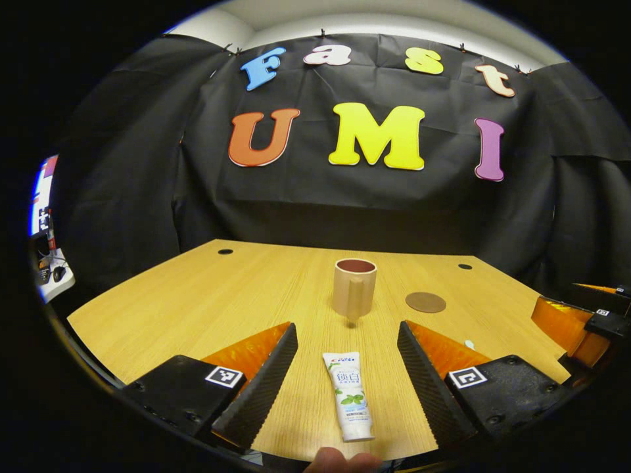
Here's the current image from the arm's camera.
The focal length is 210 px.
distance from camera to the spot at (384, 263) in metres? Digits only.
0.584
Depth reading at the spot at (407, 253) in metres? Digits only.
0.707
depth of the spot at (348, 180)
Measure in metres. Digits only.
0.692
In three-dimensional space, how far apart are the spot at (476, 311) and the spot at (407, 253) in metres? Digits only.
0.421
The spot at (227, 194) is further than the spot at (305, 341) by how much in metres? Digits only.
0.498
